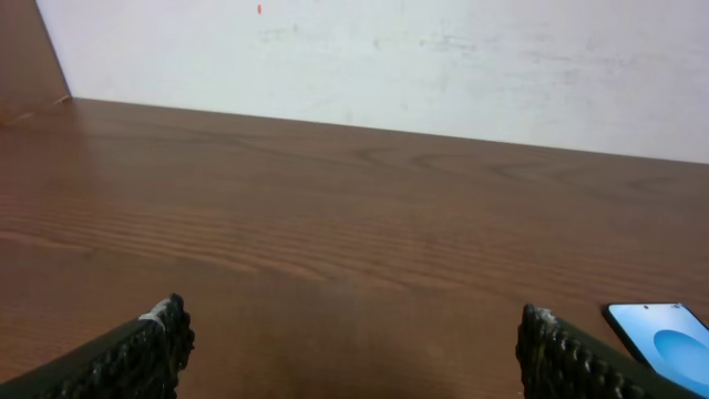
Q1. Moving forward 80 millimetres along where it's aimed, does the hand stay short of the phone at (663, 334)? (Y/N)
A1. Y

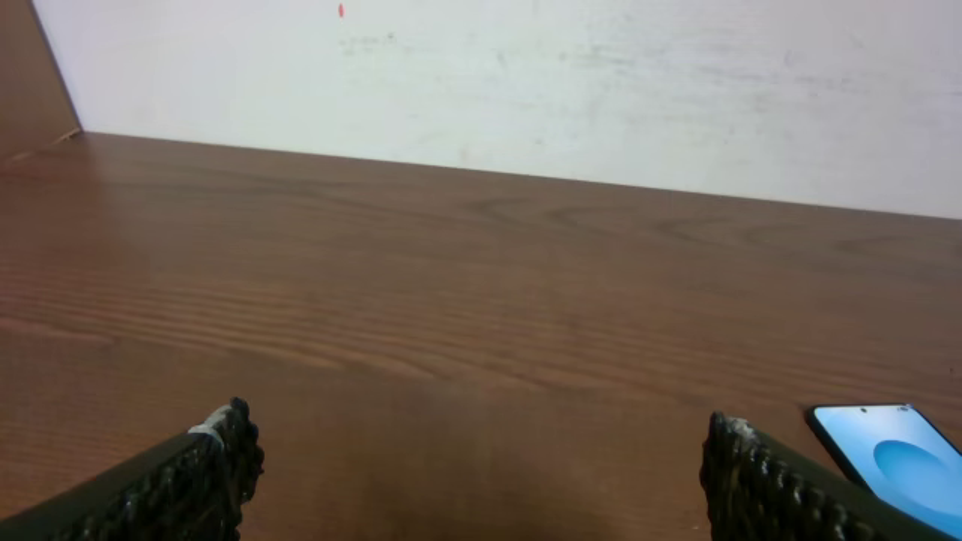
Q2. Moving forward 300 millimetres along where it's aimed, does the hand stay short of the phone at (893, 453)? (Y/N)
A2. N

